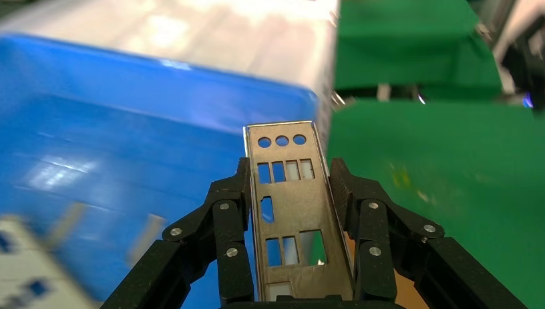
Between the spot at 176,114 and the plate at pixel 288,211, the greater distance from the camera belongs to the spot at 176,114.
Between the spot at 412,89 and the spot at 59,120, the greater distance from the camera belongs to the spot at 412,89.
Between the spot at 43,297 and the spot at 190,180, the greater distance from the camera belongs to the spot at 190,180.
